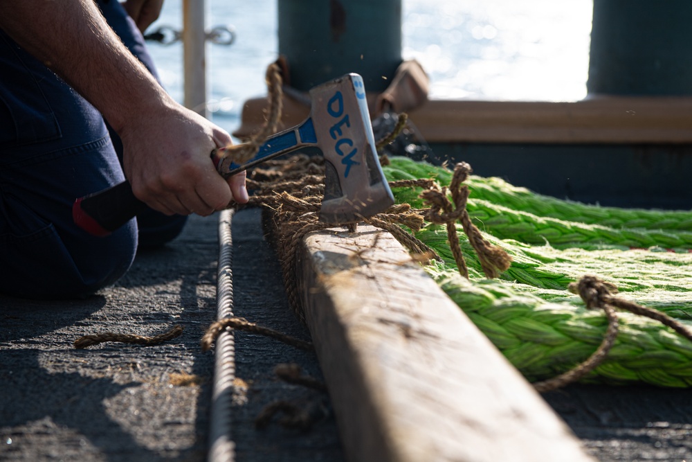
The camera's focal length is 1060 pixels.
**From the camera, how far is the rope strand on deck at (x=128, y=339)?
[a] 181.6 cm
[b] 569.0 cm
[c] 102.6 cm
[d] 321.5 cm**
c

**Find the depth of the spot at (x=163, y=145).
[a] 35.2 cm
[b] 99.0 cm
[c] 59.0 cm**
b

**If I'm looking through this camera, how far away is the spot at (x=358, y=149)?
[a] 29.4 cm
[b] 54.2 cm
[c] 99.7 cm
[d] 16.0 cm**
c

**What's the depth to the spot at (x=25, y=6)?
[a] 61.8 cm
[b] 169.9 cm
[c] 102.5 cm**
c

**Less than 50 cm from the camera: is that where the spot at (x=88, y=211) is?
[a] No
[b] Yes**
a

